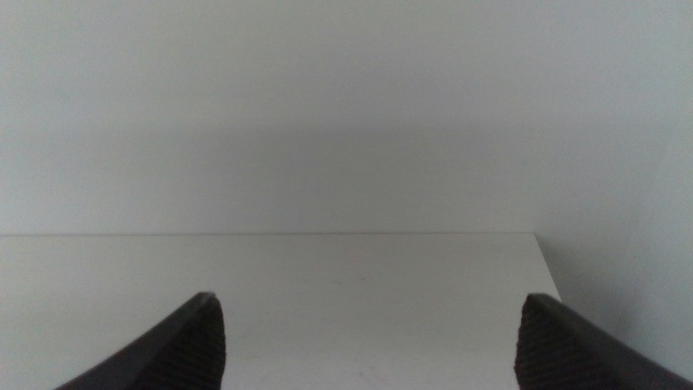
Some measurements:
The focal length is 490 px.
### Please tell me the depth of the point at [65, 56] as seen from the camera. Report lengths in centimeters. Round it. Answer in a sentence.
In camera coordinates, the point at [65, 56] has a depth of 57 cm.

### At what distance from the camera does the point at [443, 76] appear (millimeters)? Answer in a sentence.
The depth of the point at [443, 76] is 565 mm.

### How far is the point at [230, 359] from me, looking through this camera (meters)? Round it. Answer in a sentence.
The estimated depth of the point at [230, 359] from the camera is 0.53 m.

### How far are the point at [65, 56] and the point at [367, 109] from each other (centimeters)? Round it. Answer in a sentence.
In the real scene, the point at [65, 56] and the point at [367, 109] are separated by 35 cm, point to point.

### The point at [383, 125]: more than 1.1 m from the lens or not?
no

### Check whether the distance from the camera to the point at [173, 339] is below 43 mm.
no

